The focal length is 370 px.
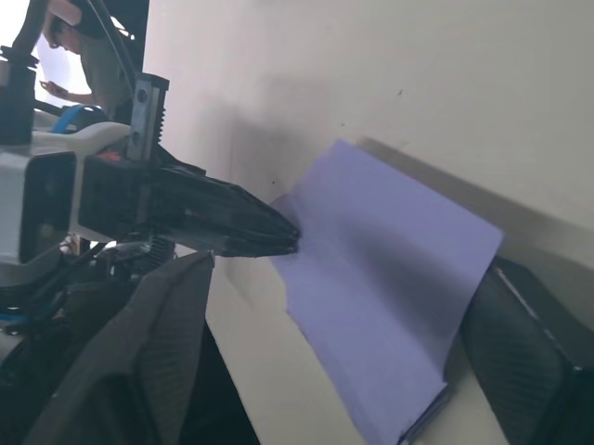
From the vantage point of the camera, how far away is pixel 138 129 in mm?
167

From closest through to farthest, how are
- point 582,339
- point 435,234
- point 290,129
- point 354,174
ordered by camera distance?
point 582,339
point 435,234
point 354,174
point 290,129

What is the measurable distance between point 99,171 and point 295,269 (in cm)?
9.9

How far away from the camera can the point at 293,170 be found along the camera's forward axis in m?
0.178

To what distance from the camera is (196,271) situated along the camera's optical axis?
0.288ft

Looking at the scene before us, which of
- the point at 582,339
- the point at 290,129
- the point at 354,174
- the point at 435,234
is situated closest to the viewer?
the point at 582,339

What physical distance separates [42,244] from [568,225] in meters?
0.170

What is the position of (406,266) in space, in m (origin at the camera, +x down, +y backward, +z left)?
(0.013, -0.101, -0.030)

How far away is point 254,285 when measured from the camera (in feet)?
0.681

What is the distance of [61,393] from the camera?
5.8 cm

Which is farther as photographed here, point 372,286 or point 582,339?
point 372,286

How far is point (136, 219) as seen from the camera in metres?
0.168

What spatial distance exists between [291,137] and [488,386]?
13.7 centimetres

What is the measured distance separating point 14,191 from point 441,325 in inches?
5.64

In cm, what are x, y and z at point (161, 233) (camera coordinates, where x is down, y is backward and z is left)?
(0.6, -17.4, 6.5)

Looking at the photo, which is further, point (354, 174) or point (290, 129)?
point (290, 129)

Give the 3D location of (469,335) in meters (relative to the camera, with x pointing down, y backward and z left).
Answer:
(0.026, -0.081, -0.039)

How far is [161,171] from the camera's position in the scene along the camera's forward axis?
17.1 centimetres

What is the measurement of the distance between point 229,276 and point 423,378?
6.53 inches

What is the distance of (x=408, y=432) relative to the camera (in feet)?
0.313

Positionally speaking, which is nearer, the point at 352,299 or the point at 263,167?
the point at 352,299

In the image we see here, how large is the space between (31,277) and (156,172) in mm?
195

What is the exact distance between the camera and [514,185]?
8.5 cm
